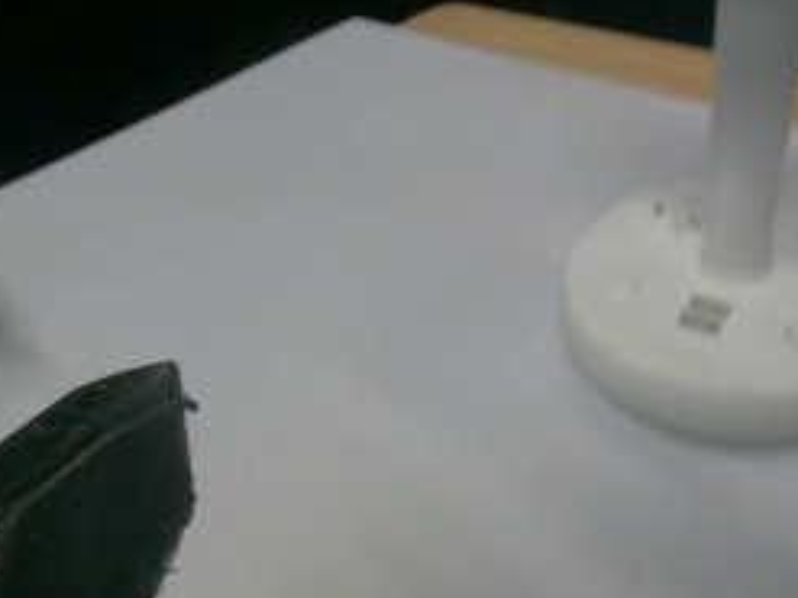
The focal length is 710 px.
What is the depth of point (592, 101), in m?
0.40
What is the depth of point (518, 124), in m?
0.40
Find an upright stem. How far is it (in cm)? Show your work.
Position in the image: (760, 95)
Edges: (713, 116), (791, 122)
Apparent span = √((791 - 713)² + (122 - 116)²) = 78 px
Physical span ≈ 2.1 cm
Depth = focal length · physical span / apparent span = 710 · 2.1 / 78 = 19.1 cm
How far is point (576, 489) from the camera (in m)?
0.22
